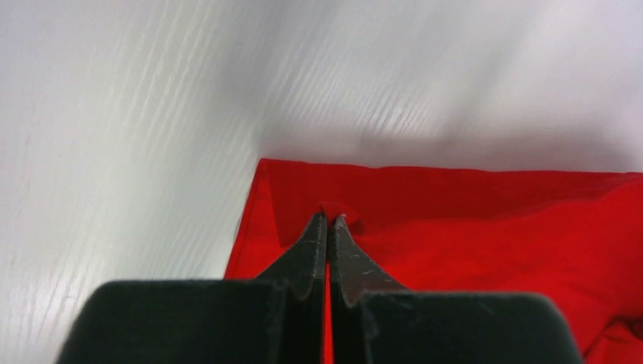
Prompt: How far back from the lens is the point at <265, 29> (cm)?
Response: About 16.5 centimetres.

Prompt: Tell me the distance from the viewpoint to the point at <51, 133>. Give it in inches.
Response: It's 6.8 inches away.

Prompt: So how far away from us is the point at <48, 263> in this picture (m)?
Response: Maybe 0.205 metres.

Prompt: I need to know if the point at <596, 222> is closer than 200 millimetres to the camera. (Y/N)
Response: N

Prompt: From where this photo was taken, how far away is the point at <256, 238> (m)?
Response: Around 0.214 metres.

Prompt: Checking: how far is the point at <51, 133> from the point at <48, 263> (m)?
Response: I get 0.090 metres.

